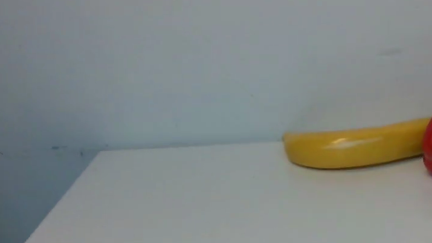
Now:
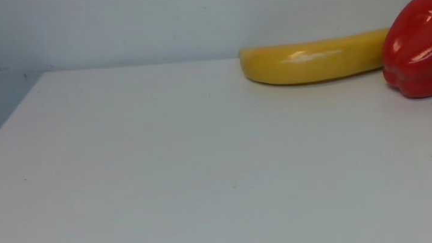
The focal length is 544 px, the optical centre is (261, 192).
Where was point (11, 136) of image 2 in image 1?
[66, 211]
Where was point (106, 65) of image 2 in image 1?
[157, 145]
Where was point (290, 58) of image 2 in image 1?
[333, 144]
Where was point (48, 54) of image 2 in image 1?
[105, 135]
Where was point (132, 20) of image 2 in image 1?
[184, 105]
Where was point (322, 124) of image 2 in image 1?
[363, 209]
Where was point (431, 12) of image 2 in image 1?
out of view
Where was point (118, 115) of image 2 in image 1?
[167, 194]
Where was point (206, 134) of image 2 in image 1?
[250, 215]
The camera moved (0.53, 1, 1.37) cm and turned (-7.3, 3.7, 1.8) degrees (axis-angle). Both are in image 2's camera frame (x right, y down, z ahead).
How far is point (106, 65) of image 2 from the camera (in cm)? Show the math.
Same point in image 1: (157, 145)
Lens distortion: small
Without the rotation = (157, 145) rotated by (7.3, -3.7, -1.8) degrees = (115, 77)
Parallax in y = 77 - 65 = 12 px
Pixels from centre = 77 - 192 = -115 px
Depth = (focal length * move down - pixels from centre * move ahead) / parallax = (544 * 1 - (-115) * 1.37) / 12 = (544 - (-157.55)) / 12 = 701.55 / 12 = 58.5 cm
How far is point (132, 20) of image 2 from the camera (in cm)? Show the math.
Same point in image 1: (184, 105)
Lens distortion: small
Without the rotation = (184, 105) rotated by (7.3, -3.7, -1.8) degrees = (141, 34)
Parallax in y = 34 - 20 = 14 px
Pixels from centre = 34 - 192 = -158 px
Depth = (focal length * move down - pixels from centre * move ahead) / parallax = (544 * 1 - (-158) * 1.37) / 14 = (544 - (-216.46)) / 14 = 760.46 / 14 = 54.3 cm
